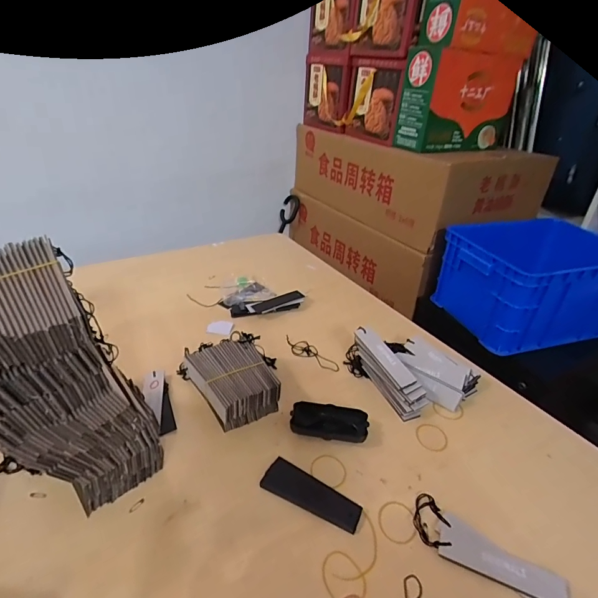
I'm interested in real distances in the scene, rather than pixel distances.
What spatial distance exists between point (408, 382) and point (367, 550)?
0.24 metres

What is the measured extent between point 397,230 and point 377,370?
27.25 inches

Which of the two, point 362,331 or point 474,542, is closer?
point 474,542

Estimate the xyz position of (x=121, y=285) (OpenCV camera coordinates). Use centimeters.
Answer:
(-41.6, -3.1, 89.8)

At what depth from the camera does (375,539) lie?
43.8 centimetres

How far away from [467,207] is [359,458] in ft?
3.09

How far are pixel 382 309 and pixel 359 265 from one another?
21.21 inches

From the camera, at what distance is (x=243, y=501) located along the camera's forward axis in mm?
460

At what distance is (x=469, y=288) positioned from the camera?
0.98 meters

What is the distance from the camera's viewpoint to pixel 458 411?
23.84 inches

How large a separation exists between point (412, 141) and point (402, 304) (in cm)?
50.3

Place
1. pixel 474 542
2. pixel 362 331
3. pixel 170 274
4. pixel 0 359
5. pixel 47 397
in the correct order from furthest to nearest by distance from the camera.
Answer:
pixel 170 274 → pixel 362 331 → pixel 474 542 → pixel 47 397 → pixel 0 359

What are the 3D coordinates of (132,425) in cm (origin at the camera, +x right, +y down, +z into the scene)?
(-18.1, 13.8, 41.8)

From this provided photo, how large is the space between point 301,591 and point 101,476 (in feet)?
0.81

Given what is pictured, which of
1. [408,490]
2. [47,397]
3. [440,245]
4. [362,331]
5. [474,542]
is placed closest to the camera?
[47,397]

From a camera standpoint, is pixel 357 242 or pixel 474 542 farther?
pixel 357 242

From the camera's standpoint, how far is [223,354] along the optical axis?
1.982ft

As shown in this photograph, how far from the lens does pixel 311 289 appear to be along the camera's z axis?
0.89m

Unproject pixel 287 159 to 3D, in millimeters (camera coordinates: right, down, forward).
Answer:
(-48, -577, 1579)

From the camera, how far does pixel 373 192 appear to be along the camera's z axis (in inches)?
49.98

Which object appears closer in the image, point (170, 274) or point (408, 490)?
point (408, 490)

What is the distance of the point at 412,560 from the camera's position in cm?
41.7

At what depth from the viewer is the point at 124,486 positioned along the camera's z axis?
18.14 inches
